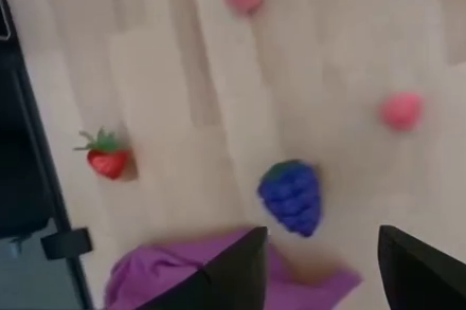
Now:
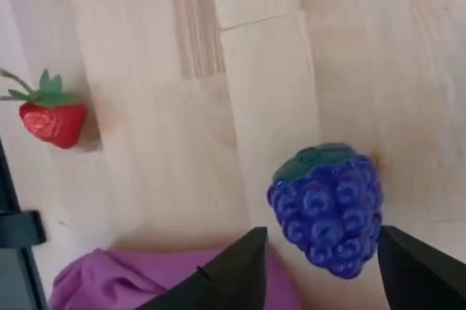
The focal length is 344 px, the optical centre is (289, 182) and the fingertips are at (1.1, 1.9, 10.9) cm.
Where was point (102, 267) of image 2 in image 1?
[146, 255]
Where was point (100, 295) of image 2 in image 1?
[147, 274]
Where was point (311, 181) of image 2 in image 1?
[281, 180]
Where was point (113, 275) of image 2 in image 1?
[155, 259]
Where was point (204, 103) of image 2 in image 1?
[209, 141]
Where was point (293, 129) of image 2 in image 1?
[267, 153]
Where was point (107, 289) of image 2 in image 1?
[152, 269]
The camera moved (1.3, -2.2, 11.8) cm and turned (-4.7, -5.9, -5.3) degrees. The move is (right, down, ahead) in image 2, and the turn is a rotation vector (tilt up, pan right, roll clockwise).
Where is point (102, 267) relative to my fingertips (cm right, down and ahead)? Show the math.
Same point in image 1: (146, 255)
Lens distortion: small
Corrected for the turn = (146, 255) rotated by (4.7, 5.9, 5.3) degrees = (183, 213)
Shift in x = 183 - 102 = 81 px
Pixels from centre = 183 - 289 = -106 px
Depth = (focal length * move right - pixels from centre * move ahead) / shift = (344 * 1.3 - (-106) * 11.8) / 81 = (447.2 - (-1250.8)) / 81 = 1698 / 81 = 21.0 cm
Right of the camera = (x - centre x) * depth / focal length = (102 - 289) * 21.0 / 344 = -11.4 cm
Down from the camera = (y - centre y) * depth / focal length = (267 - 182) * 21.0 / 344 = 5.2 cm
From the fingertips = (right, down, depth) - fingertips = (-11.4, 5.2, 21.0) - (1.1, 1.9, 10.9) = (-12.5, 3.3, 10.1) cm
Between the fingers? no
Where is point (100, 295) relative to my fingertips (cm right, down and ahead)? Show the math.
Same point in image 1: (147, 274)
Lens distortion: small
Corrected for the turn = (147, 274) rotated by (4.7, 5.9, 5.3) degrees = (183, 230)
Shift in x = 183 - 100 = 83 px
Pixels from centre = 183 - 289 = -106 px
Depth = (focal length * move right - pixels from centre * move ahead) / shift = (344 * 1.3 - (-106) * 11.8) / 83 = (447.2 - (-1250.8)) / 83 = 1698 / 83 = 20.5 cm
Right of the camera: about -11.4 cm
Down from the camera: about 6.8 cm
From the fingertips = (right, down, depth) - fingertips = (-11.4, 6.8, 20.5) - (1.1, 1.9, 10.9) = (-12.5, 4.9, 9.6) cm
Between the fingers? no
